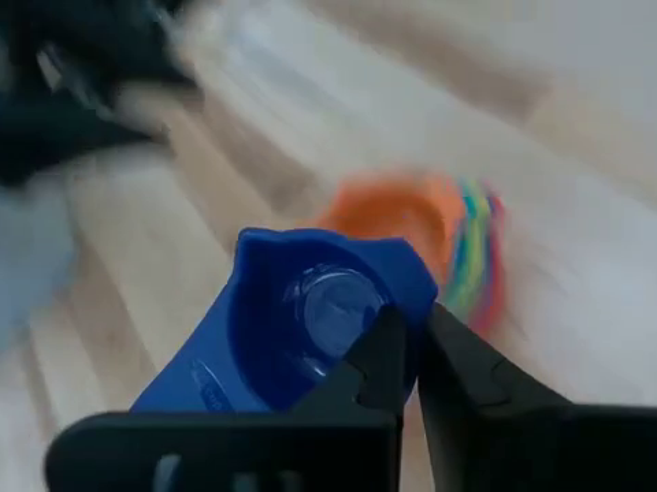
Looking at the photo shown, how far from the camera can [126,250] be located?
0.362 m

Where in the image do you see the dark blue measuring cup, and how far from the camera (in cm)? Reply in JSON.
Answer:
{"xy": [311, 328], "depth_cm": 11.7}

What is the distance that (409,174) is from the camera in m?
0.259

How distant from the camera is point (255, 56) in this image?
0.373 meters

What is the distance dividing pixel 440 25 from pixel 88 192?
1.097 feet

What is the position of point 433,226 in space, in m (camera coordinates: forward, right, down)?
(0.171, 0.041, -0.008)

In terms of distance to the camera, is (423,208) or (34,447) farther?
(34,447)

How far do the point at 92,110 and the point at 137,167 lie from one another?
25.8cm

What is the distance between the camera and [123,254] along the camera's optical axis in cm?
36.2

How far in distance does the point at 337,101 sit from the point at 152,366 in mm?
220

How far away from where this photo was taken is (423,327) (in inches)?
3.53

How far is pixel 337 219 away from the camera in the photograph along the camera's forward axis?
19.5 centimetres

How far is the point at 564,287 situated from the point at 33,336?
401mm

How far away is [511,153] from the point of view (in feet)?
0.762

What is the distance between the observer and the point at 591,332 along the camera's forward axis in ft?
0.605

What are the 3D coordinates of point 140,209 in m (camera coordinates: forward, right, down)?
(0.372, -0.152, -0.029)

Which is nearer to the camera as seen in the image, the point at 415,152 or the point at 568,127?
the point at 568,127

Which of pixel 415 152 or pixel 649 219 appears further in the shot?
pixel 415 152
